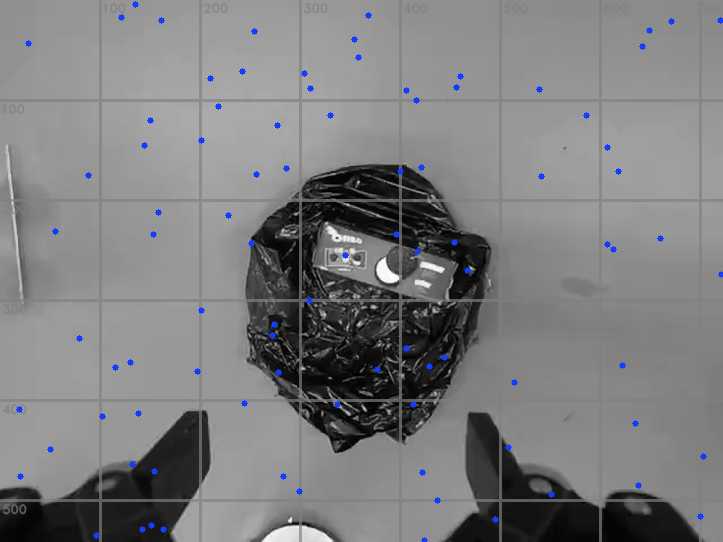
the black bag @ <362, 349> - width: 33.1 cm
